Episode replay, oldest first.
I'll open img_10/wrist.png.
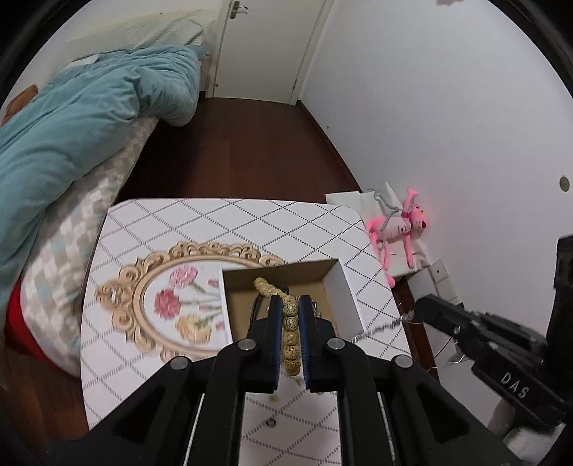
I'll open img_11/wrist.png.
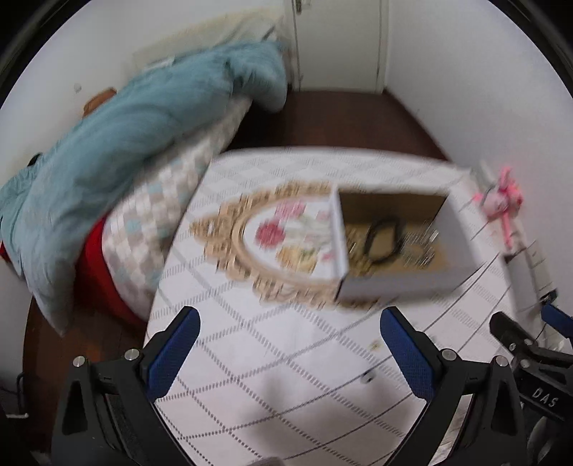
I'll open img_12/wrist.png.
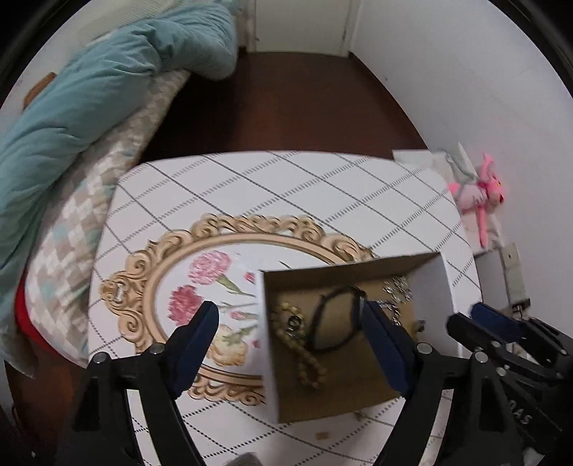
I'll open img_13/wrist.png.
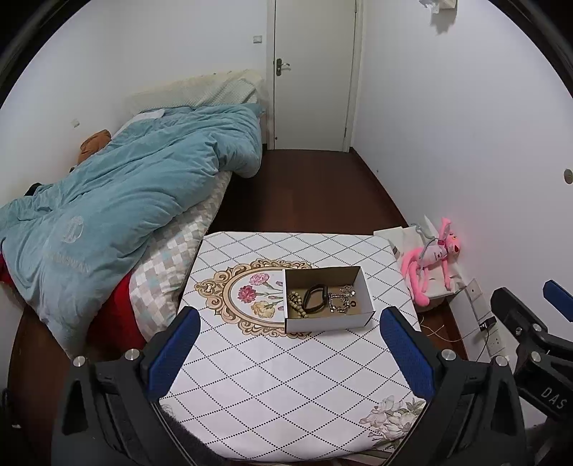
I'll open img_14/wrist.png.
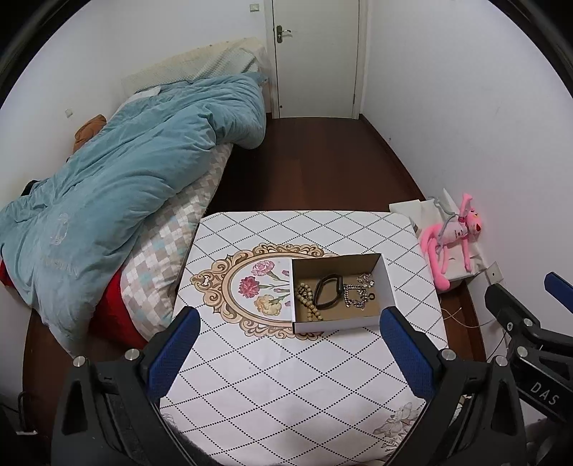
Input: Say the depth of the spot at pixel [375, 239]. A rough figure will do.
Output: 503mm
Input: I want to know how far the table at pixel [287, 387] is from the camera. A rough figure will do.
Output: 317mm
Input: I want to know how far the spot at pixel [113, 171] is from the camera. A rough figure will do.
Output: 408mm
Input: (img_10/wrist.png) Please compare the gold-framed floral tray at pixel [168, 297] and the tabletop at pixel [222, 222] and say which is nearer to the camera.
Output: the gold-framed floral tray
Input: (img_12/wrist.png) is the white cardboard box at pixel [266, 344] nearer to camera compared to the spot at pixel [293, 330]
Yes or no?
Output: yes
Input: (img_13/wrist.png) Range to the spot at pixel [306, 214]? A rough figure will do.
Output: 1459mm
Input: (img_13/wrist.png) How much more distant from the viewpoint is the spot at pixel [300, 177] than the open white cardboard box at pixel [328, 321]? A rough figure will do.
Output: 1428mm
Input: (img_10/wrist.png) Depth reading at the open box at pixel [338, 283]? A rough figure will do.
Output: 328mm
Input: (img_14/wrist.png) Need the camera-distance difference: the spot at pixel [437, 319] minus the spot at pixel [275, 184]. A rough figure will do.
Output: -981mm
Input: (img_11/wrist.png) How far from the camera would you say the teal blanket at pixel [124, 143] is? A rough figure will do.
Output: 289mm
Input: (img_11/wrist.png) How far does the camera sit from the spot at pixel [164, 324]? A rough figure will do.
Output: 249mm
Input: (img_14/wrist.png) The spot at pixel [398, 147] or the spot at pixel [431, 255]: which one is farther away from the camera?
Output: the spot at pixel [398, 147]
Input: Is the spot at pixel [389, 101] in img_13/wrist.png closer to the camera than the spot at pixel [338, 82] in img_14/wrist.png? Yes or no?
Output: yes
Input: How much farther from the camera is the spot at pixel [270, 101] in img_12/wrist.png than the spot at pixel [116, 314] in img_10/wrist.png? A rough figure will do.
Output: 797mm
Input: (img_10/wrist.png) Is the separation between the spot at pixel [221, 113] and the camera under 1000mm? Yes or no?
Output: no
